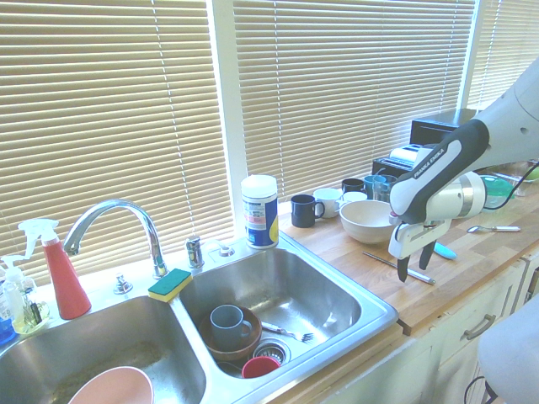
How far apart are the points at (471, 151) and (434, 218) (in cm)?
18.4
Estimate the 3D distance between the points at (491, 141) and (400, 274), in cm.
45.4
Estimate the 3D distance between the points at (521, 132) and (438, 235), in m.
0.433
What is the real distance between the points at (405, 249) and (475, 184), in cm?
21.1
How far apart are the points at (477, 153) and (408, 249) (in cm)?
34.0
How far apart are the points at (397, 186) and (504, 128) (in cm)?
21.6
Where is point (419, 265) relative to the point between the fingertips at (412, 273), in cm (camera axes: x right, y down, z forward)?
3.0, -1.8, 2.2
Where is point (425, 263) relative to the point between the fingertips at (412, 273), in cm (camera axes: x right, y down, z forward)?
3.7, -2.6, 0.5
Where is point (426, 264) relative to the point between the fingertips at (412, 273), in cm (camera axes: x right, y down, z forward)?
3.9, -2.4, 0.3
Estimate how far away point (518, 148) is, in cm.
46.2
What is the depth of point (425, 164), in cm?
57.8
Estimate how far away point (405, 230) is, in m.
0.748
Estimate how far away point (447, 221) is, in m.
0.834
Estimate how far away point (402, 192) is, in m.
0.634
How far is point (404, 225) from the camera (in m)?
0.755
